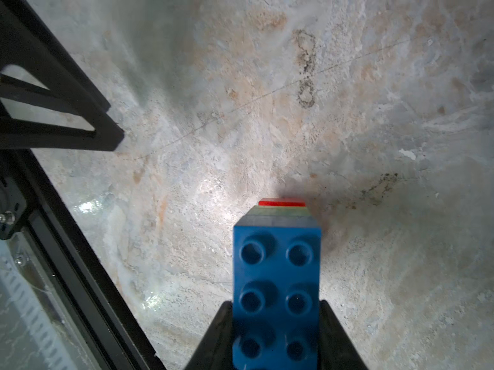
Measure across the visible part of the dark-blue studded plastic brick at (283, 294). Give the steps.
Real span ≈ 3.0 cm
Endpoints: (233, 294), (318, 295)
Apparent span = √((318 − 233)² + (295 − 294)²) = 85 px
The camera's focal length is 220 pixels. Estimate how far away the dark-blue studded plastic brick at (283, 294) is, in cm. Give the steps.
Depth = focal length × real span ÷ apparent span = 220 × 3.0 ÷ 85 = 7.8 cm
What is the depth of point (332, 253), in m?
0.163
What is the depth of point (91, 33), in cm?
19.8
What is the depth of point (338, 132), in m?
0.155
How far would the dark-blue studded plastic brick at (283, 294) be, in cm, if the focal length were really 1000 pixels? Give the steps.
Depth = focal length × real span ÷ apparent span = 1000 × 3.0 ÷ 85 = 35.3 cm
